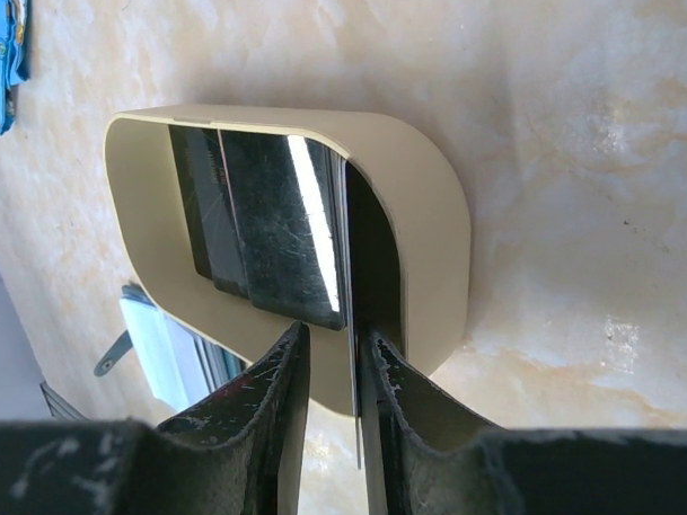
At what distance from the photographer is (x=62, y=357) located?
2.336 ft

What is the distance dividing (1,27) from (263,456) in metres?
0.458

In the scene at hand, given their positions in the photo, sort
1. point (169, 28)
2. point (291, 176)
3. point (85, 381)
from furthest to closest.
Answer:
point (85, 381)
point (169, 28)
point (291, 176)

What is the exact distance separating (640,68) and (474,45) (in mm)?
45

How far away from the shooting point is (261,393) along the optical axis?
0.088m

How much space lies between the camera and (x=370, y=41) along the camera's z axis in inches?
6.49

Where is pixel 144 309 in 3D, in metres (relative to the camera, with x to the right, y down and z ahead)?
(-0.149, 0.039, 0.367)

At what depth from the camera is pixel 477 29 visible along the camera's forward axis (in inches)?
5.44

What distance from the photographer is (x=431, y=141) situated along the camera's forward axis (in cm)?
16.1

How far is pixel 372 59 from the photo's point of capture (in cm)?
16.6

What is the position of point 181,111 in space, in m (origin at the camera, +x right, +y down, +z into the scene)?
(-0.069, -0.062, 0.207)

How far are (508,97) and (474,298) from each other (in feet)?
0.221

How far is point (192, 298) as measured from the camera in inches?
10.02

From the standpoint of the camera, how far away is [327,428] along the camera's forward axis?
0.267m

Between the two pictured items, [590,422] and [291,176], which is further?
[291,176]

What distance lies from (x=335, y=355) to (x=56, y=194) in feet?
1.304

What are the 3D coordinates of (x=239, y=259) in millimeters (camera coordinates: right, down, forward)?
(-49, 1, 231)

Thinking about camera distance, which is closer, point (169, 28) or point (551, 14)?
point (551, 14)

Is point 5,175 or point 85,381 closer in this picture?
point 5,175

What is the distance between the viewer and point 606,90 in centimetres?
12.1

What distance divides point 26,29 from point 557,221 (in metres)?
0.421

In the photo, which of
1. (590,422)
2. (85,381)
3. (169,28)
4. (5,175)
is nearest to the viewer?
(590,422)

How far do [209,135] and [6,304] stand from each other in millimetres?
884
